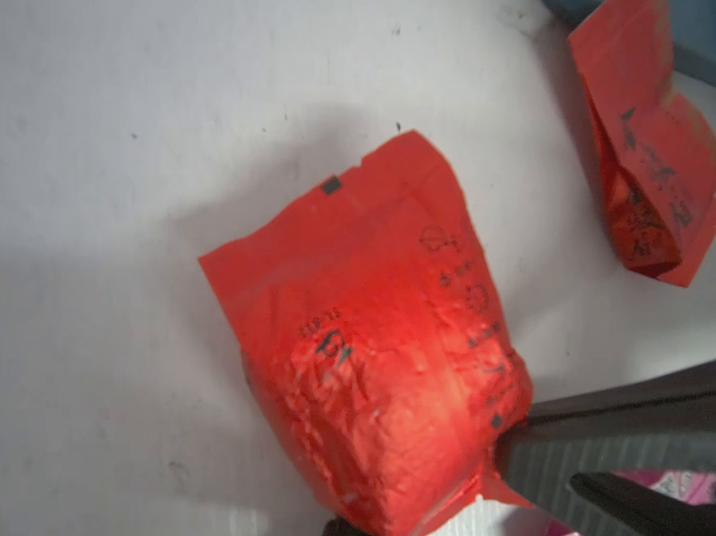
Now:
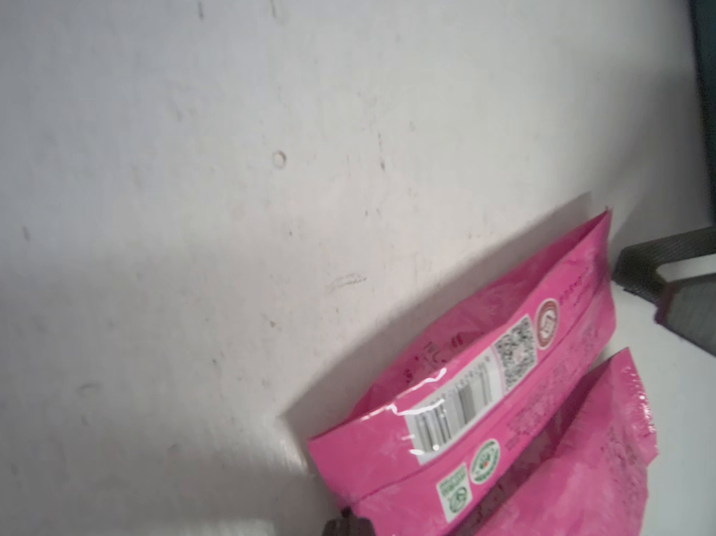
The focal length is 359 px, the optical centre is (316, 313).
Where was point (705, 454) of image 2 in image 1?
out of view
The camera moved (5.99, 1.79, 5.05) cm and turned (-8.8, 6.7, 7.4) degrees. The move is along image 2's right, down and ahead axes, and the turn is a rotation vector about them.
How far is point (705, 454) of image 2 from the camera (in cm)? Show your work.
Match in image 1: out of view, so can't triangulate
Estimated depth ≈ 27.1 cm
